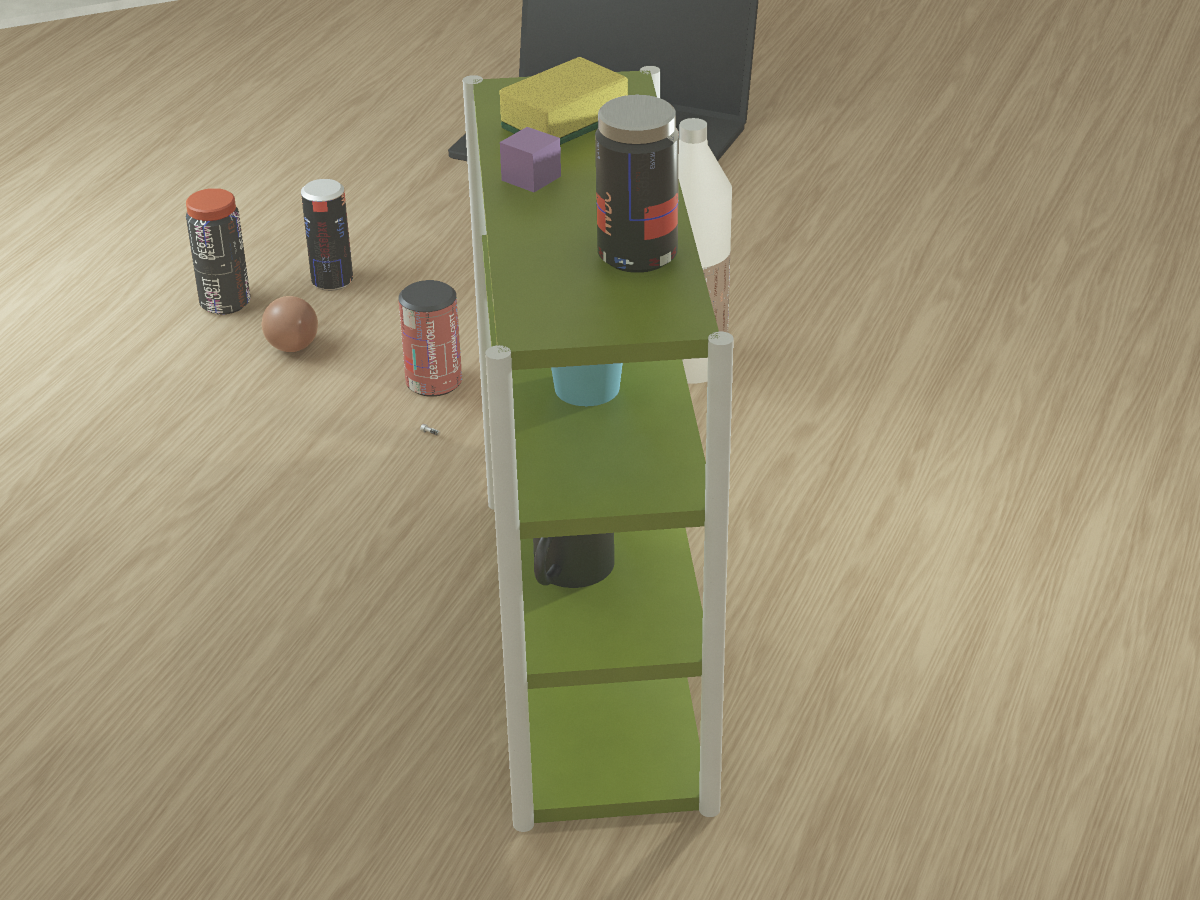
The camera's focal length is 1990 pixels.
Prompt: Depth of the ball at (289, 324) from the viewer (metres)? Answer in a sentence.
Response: The camera sees the ball at (289, 324) at a depth of 2.34 meters.

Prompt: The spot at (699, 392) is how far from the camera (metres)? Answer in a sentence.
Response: Seen from the camera, the spot at (699, 392) lies at a depth of 2.30 meters.

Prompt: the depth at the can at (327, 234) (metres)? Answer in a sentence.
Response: The depth of the can at (327, 234) is 2.44 meters.

